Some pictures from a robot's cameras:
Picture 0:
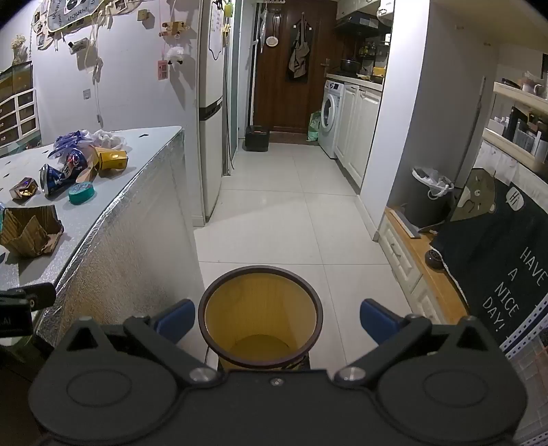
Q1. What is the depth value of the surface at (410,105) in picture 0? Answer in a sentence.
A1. Seen from the camera, the surface at (410,105) in picture 0 lies at a depth of 106.3 centimeters.

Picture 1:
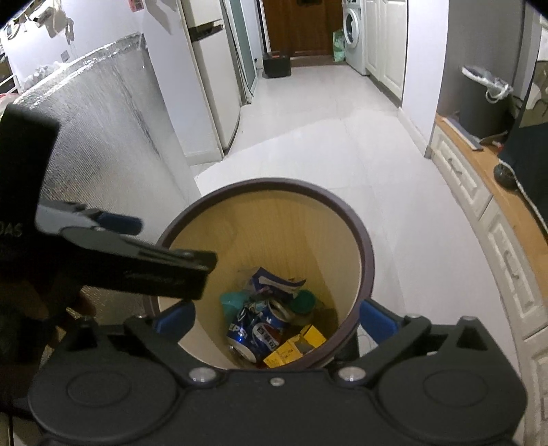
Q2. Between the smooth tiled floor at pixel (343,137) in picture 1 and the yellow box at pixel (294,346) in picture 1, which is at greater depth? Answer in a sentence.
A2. In terms of distance to the camera, between the smooth tiled floor at pixel (343,137) in picture 1 and the yellow box at pixel (294,346) in picture 1 the larger belongs to the smooth tiled floor.

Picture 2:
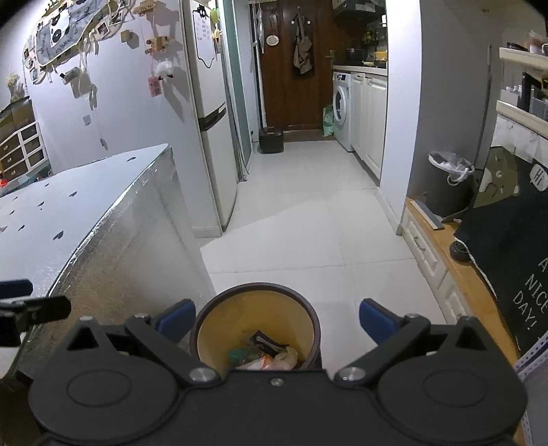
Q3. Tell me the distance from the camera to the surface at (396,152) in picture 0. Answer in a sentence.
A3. The distance from the camera to the surface at (396,152) in picture 0 is 126.3 centimeters.

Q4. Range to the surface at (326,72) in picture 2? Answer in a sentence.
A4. The z-distance from the camera to the surface at (326,72) in picture 2 is 261.6 centimeters.

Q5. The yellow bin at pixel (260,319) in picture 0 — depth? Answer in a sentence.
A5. The photo places the yellow bin at pixel (260,319) in picture 0 at a depth of 67.6 centimeters.

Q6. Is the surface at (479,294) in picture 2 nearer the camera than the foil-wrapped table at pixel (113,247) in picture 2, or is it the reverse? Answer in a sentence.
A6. Of the two, the surface at (479,294) in picture 2 and the foil-wrapped table at pixel (113,247) in picture 2, the one nearest the camera is the foil-wrapped table at pixel (113,247) in picture 2.

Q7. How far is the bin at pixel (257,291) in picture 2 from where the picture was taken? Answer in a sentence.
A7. The bin at pixel (257,291) in picture 2 lies at roughly 55.1 centimeters from the camera.

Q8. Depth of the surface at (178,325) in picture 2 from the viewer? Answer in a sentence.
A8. The camera sees the surface at (178,325) in picture 2 at a depth of 10.8 centimeters.

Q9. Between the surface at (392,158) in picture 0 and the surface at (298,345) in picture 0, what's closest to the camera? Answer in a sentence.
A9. Between the surface at (392,158) in picture 0 and the surface at (298,345) in picture 0, the lens is nearest to the surface at (298,345) in picture 0.

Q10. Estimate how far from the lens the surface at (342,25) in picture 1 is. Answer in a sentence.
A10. The range from the camera to the surface at (342,25) in picture 1 is 205.9 centimeters.

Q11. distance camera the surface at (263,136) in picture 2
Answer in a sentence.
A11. Relative to the camera, the surface at (263,136) in picture 2 sits at a depth of 249.5 centimeters.

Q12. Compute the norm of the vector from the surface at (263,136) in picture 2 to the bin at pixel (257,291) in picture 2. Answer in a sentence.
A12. The distance of the surface at (263,136) in picture 2 from the bin at pixel (257,291) in picture 2 is about 227.4 centimeters.

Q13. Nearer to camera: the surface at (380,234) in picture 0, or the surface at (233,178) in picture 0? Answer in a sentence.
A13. Of the surface at (380,234) in picture 0 and the surface at (233,178) in picture 0, the camera is closer to the surface at (380,234) in picture 0.

